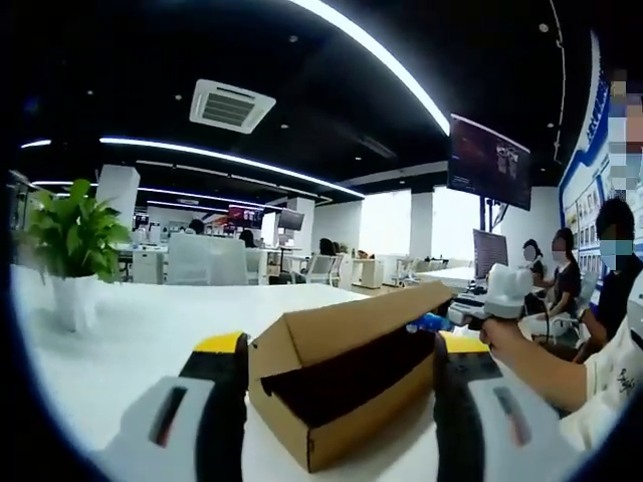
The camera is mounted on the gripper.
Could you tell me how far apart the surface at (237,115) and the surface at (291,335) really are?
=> 2.76 m
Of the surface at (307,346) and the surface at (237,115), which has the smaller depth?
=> the surface at (307,346)
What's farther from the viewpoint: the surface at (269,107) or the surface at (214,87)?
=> the surface at (269,107)
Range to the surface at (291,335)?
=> 0.14 m
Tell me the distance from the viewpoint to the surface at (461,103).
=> 1.79 m
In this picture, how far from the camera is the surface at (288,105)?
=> 2.26 m
